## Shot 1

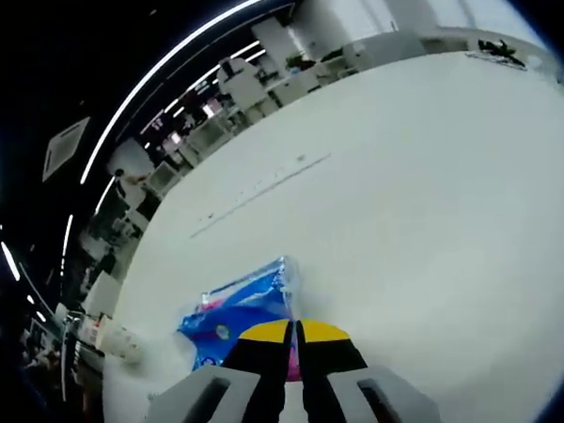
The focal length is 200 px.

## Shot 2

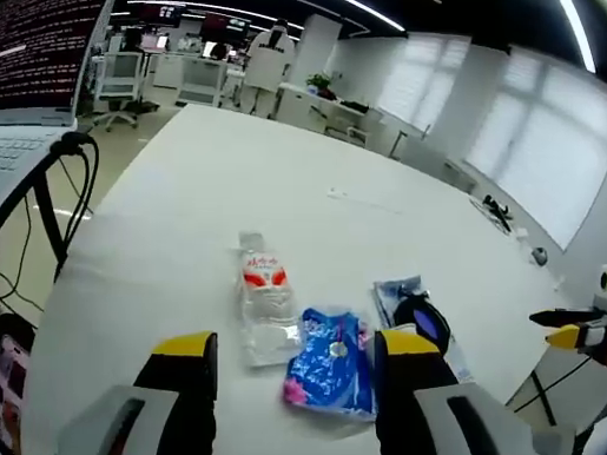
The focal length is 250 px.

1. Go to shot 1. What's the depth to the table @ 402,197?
0.168 m
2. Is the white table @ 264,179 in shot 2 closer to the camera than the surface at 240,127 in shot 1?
yes
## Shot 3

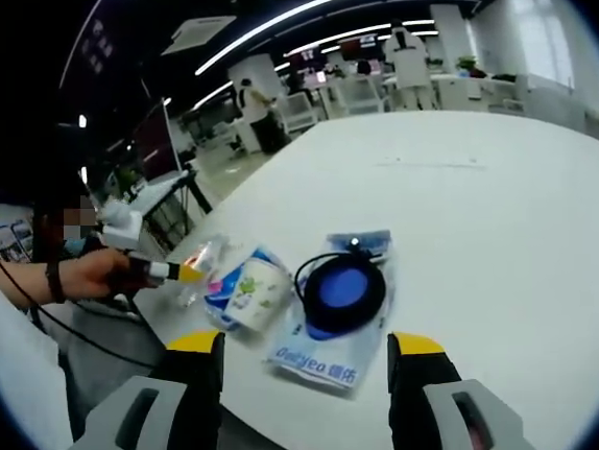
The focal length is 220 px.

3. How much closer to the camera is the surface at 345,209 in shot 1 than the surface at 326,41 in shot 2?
4.666 m
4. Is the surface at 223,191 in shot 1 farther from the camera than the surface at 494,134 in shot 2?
no
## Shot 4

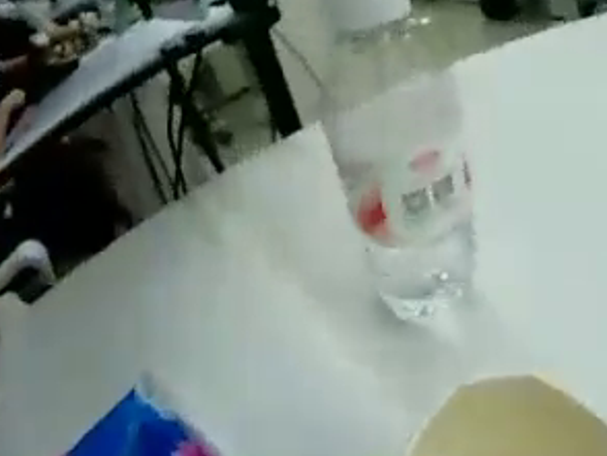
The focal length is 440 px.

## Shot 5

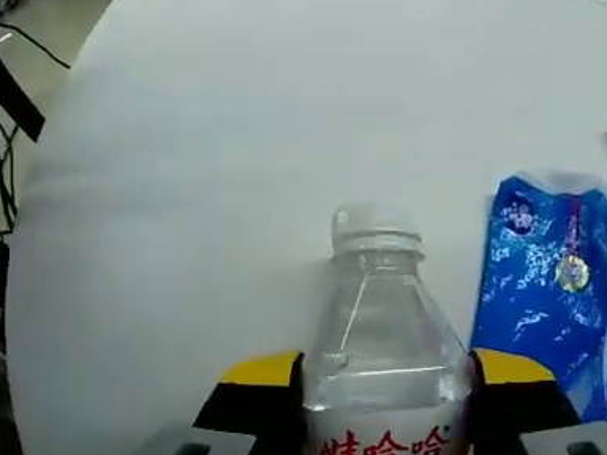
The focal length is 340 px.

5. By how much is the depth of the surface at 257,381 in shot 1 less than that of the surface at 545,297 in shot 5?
0.076 m
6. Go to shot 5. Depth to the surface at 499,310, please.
0.135 m
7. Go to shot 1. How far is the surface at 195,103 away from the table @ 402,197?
3.242 m
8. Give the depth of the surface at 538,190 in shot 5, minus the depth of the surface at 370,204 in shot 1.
-0.041 m
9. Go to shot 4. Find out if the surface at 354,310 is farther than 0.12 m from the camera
yes
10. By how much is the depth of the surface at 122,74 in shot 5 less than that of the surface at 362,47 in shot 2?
4.529 m
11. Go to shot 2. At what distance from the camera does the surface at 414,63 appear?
3.327 m
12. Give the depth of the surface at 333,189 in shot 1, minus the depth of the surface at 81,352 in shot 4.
-0.076 m
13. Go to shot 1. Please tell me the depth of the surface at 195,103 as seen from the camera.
2.554 m
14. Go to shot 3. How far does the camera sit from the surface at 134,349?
0.241 m
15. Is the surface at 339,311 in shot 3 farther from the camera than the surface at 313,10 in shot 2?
no
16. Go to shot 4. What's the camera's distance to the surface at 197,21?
0.365 m
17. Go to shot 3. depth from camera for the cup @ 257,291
0.256 m
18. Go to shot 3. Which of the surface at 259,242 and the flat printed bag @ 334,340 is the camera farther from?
the surface at 259,242
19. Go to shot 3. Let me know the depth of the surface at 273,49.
3.796 m
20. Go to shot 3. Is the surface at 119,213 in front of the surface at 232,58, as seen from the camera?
yes
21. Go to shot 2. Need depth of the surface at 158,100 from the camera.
3.235 m
